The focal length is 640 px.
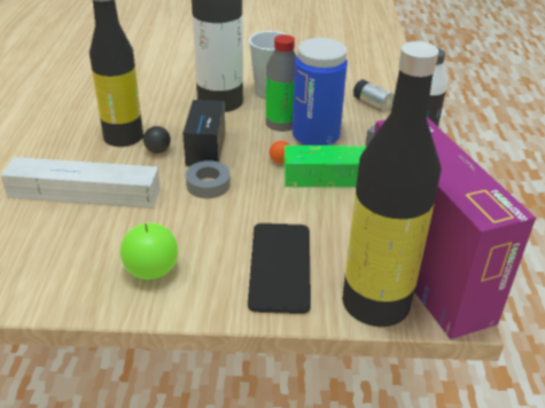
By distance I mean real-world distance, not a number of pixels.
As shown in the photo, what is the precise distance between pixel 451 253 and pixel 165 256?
0.989 feet

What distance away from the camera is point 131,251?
699 mm

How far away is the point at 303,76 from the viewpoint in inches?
34.82

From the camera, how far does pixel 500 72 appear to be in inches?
106.19

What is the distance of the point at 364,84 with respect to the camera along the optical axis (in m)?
1.043

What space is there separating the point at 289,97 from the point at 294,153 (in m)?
0.120

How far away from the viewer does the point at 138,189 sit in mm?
816

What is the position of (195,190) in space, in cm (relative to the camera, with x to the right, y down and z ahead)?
(-10.1, -1.7, 84.9)

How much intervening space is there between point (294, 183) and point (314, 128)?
10.2 cm

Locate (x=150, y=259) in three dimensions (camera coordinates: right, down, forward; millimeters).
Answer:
(-132, 60, 697)

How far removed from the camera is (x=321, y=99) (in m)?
0.895

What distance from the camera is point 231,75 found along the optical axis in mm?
990

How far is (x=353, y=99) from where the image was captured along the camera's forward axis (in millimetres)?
1068

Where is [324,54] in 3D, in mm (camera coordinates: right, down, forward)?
(70, -203, 869)

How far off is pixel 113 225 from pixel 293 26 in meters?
0.665

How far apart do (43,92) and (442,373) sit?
1.062 m

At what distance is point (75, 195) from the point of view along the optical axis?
0.831m

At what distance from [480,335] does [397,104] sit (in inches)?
11.08
